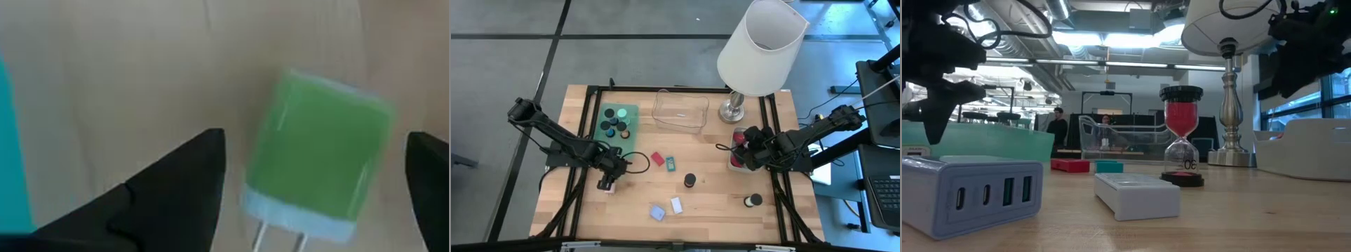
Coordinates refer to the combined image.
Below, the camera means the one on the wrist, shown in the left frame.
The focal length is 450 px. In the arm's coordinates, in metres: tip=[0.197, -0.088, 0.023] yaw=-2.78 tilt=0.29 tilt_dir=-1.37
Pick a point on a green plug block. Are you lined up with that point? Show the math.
Green plug block: pixel (318, 155)
Where the gripper would land: (307, 138)
Offset right in the image ≈ 0.004 m
Offset up in the image ≈ -0.005 m
Image right, in the arm's axes = (cos(yaw), sin(yaw)) = (cos(-2.78), sin(-2.78)) = (-0.935, -0.354)
Image up, in the arm's axes = (-sin(yaw), cos(yaw)) = (0.354, -0.935)
Move = offset right × image right + offset up × image up = 0.004 × (-0.935, -0.354) + (-0.005) × (0.354, -0.935) = (-0.006, 0.003) m
New position = tip + move = (0.197, -0.088) + (-0.006, 0.003) = (0.191, -0.085) m
Distance to move = √((-0.006)² + 0.003²) = 0.007 m
Lined up (within 0.02 m)? 0.007 < 0.02, so yes
